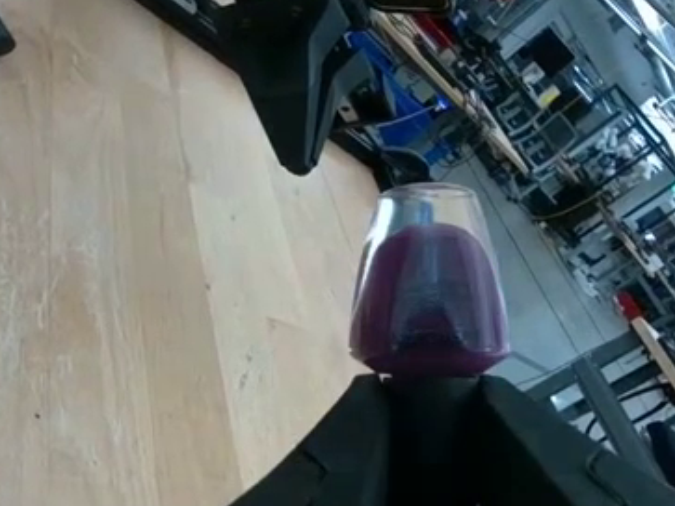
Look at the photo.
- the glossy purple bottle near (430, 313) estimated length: 32 mm.
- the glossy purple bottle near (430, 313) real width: 22 mm.
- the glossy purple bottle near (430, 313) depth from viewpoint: 93 mm.
